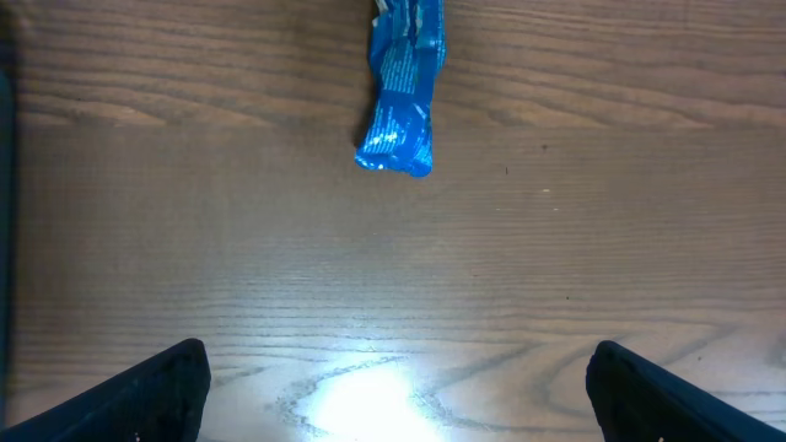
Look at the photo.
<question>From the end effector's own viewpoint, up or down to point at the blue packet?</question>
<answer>Up</answer>
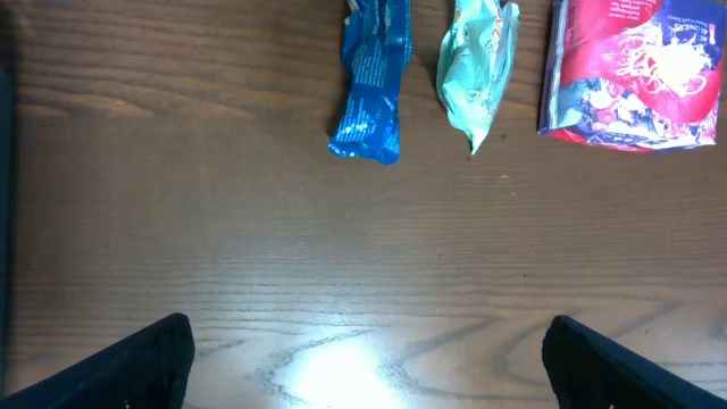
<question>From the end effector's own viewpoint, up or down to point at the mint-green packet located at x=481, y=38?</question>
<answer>Up</answer>
